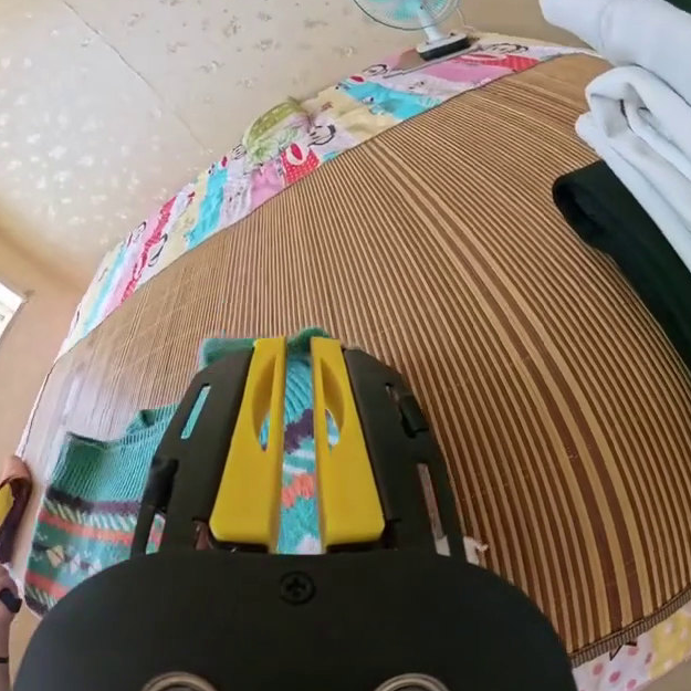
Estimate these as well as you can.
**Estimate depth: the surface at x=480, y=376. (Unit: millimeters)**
I'd estimate 246 mm.

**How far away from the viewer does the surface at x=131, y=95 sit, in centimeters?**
Around 90.2 cm.

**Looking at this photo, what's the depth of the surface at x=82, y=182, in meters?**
The camera is 1.128 m from the surface at x=82, y=182.

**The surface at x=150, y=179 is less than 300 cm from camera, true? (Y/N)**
Y

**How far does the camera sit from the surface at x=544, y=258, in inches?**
Estimated at 10.8 in.

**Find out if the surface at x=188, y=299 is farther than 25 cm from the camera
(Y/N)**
Y

